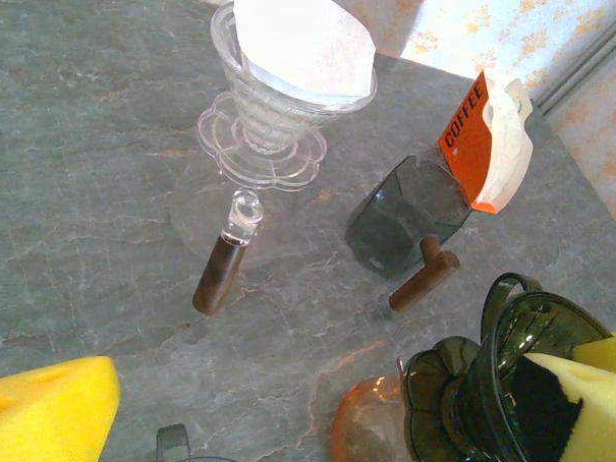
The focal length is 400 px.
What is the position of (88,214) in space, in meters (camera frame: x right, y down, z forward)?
(-0.184, -0.014, 0.334)

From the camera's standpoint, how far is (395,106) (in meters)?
0.616

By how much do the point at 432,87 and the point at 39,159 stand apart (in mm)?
605

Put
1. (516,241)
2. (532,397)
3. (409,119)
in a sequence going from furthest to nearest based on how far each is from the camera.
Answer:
(409,119)
(516,241)
(532,397)

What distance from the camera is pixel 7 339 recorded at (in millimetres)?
264

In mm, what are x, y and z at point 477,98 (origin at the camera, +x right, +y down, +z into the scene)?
(217, -171, 510)

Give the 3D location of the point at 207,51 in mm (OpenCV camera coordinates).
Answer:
(-131, -233, 516)

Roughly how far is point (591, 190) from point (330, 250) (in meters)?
0.575

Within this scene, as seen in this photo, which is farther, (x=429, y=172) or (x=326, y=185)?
(x=326, y=185)

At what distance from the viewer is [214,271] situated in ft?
0.901

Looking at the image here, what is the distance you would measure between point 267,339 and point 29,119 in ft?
0.967

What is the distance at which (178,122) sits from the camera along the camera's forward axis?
429 millimetres

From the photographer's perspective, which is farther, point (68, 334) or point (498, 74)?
point (498, 74)

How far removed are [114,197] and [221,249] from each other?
146 mm

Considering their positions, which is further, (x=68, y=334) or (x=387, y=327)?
(x=387, y=327)

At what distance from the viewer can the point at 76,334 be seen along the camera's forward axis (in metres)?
0.281

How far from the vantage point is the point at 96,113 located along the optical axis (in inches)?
15.54

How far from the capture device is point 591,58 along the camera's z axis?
76.6cm

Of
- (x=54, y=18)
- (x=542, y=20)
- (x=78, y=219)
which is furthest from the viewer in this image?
(x=542, y=20)

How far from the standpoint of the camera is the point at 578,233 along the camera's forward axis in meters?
0.610

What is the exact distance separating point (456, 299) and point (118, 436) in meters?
0.341

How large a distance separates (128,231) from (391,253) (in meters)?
0.238

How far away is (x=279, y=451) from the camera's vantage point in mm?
289
